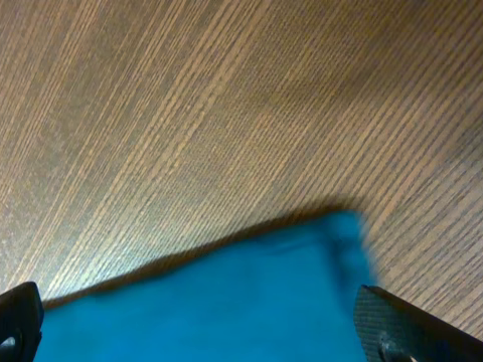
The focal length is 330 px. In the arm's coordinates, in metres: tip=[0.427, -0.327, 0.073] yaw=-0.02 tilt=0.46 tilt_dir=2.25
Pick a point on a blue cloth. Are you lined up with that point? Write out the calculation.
Blue cloth: at (254, 305)
Spot straight below the gripper: (252, 234)
Offset right in the image ~ 0.002 m
Offset up in the image ~ -0.039 m
Image right, in the arm's axes = (cos(yaw), sin(yaw)) = (cos(-0.02), sin(-0.02)) = (1.000, -0.020)
Image up, in the arm's axes = (-sin(yaw), cos(yaw)) = (0.020, 1.000)
Move = offset right * image right + offset up * image up = 0.002 * (1.000, -0.020) + (-0.039) * (0.020, 1.000) = (0.001, -0.039) m
Goal = tip + move = (0.427, -0.327) + (0.001, -0.039) = (0.428, -0.366) m
Length of the move = sqrt(0.001**2 + (-0.039)**2) = 0.039 m
Lined up (within 0.02 m)? 0.039 >= 0.02, so no
